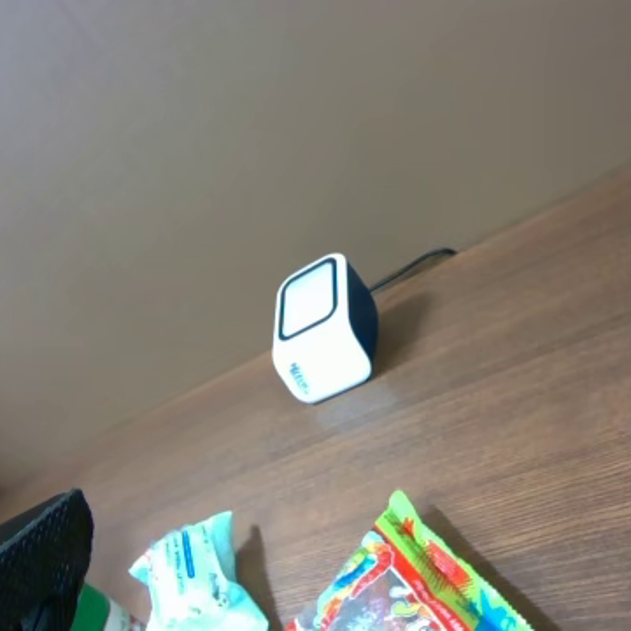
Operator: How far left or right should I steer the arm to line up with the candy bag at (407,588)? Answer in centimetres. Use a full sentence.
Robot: To line the gripper up with the candy bag at (407,588), it needs to move 2.0 cm right.
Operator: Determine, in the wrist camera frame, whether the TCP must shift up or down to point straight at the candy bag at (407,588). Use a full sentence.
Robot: To face the candy bag at (407,588) head-on, the arm should shift in its camera frame down.
